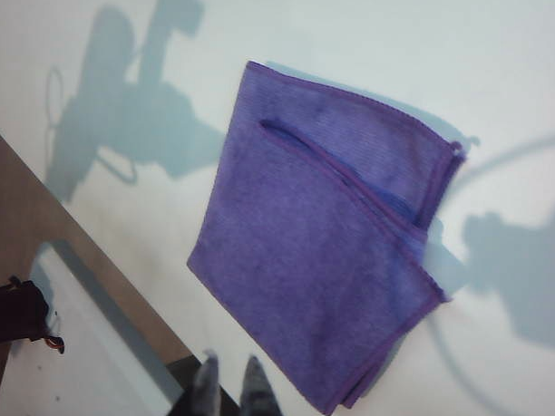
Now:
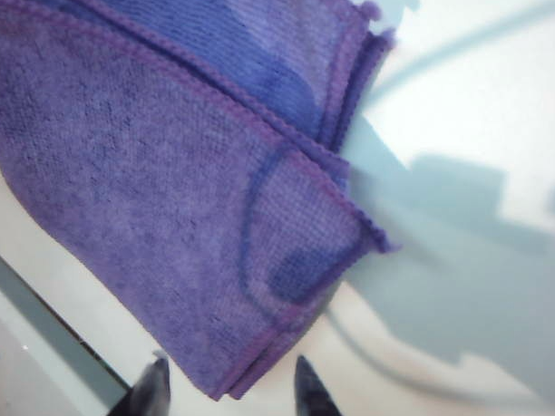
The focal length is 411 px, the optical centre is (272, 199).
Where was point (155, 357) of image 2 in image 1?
[250, 353]
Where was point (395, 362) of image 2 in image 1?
[464, 362]
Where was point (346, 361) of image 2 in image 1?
[425, 360]
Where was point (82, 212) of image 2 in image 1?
[235, 230]
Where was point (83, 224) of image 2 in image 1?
[232, 238]
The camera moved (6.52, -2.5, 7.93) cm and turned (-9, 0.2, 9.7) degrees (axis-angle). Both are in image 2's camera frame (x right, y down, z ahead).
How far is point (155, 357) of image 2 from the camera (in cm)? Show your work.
Same point in image 1: (250, 353)
Lens distortion: small
Without the rotation = (250, 353) rotated by (9, -0.2, -9.7) degrees = (269, 285)
Parallax in x = 269 − 155 = 114 px
Pixels from centre = 269 − 272 = -3 px
Depth = (focal length × move right − pixels from centre × move ahead) / parallax = (411 × 6.52 − (-3) × 7.93) / 114 = (2679.72 − (-23.79)) / 114 = 2703.51 / 114 = 23.7 cm
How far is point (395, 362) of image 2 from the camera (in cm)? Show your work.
Same point in image 1: (464, 362)
Lens distortion: small
Without the rotation = (464, 362) rotated by (9, -0.2, -9.7) degrees = (473, 259)
Parallax in y = 259 − 362 = -103 px
Pixels from centre = 259 − 199 = 60 px
Depth = (focal length × move down − pixels from centre × move ahead) / parallax = (411 × (-2.5) − 60 × 7.93) / (-103) = (-1027.5 − 475.8) / (-103) = -1503.3 / (-103) = 14.6 cm
